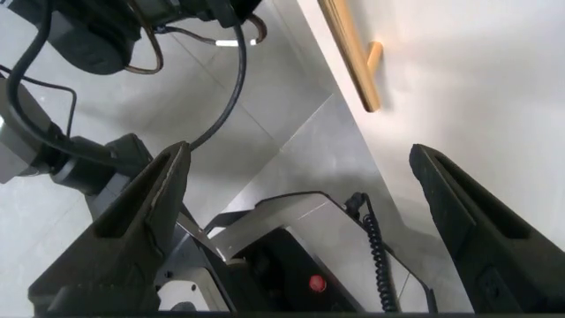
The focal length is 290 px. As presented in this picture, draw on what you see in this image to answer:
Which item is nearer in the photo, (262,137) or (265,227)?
(265,227)

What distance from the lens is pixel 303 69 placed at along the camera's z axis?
0.860 meters

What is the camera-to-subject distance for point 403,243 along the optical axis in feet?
2.256

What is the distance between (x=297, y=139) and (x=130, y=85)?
1.751 ft

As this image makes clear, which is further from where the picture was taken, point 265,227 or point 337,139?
point 337,139

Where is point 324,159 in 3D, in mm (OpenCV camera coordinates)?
(133, 4, 900)

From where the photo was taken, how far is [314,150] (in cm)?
93.1

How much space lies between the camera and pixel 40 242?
683 mm

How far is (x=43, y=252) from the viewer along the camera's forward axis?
70.2 centimetres

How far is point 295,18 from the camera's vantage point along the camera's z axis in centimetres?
75.5

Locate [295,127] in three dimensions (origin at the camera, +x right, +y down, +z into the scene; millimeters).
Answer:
(47, -104, 982)

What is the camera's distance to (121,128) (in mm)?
668

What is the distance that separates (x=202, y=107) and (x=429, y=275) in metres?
0.669

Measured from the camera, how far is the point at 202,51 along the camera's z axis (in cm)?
67.3

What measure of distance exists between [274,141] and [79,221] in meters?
0.581

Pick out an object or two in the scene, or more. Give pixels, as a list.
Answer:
- handle (351, 44)

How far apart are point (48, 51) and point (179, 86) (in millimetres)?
248
